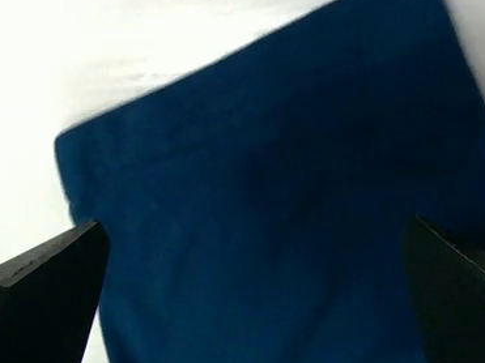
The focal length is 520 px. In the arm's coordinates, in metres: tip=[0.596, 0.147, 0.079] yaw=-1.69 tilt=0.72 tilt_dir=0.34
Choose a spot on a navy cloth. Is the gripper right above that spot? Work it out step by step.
Navy cloth: pixel (252, 191)
Spot straight below the gripper: (296, 192)
Gap right in the picture ≈ -0.017 m
Gap up in the picture ≈ -0.001 m
Picture right, in the arm's axes = (cos(yaw), sin(yaw)) = (cos(-1.69), sin(-1.69)) = (-0.119, -0.993)
Picture up, in the arm's axes = (-sin(yaw), cos(yaw)) = (0.993, -0.119)
Move = gap right · picture right + gap up · picture up = -0.017 · (-0.119, -0.993) + (-0.001) · (0.993, -0.119) = (0.001, 0.017) m
Target = tip + move = (0.596, 0.147) + (0.001, 0.017) = (0.597, 0.164) m
Length of the move = √(0.001² + 0.017²) = 0.017 m
Lined up (within 0.02 m)? 0.017 < 0.02, so yes
